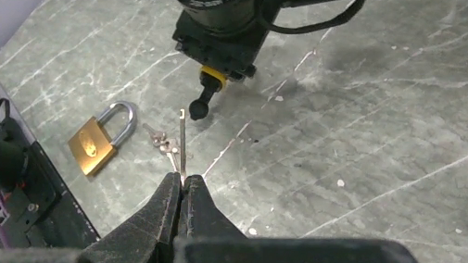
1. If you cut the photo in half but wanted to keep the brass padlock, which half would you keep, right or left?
Left.
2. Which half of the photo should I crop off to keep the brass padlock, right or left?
Right.
